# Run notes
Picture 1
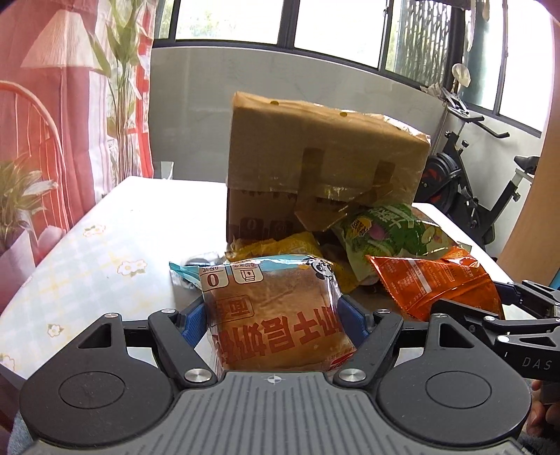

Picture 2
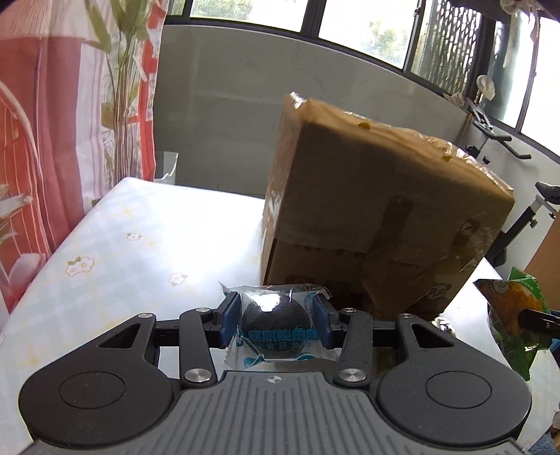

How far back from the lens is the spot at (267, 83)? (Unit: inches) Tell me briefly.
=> Approximately 49.6 in.
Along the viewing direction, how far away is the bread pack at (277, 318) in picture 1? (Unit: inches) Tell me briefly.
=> About 5.0 in from the camera.
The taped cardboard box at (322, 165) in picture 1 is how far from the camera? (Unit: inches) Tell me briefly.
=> Maybe 13.8 in.
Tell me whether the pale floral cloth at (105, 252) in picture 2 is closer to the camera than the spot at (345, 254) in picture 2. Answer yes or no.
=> no
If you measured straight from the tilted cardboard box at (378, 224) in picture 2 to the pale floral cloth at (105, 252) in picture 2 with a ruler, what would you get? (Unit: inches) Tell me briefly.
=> Around 14.0 in.
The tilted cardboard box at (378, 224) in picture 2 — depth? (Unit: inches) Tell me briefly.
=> 9.7 in, roughly.
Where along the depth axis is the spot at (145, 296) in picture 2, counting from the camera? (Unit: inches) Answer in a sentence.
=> It's roughly 11.1 in from the lens.
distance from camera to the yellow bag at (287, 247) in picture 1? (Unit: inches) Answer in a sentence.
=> The depth is 11.8 in.
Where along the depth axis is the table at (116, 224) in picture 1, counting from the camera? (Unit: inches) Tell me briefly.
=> Roughly 16.8 in.
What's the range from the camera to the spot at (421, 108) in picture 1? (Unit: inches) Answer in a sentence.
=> It's roughly 64.3 in from the lens.
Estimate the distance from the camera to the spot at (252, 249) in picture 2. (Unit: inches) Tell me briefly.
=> Close to 15.6 in.
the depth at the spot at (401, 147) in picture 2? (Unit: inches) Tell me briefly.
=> About 7.9 in from the camera.
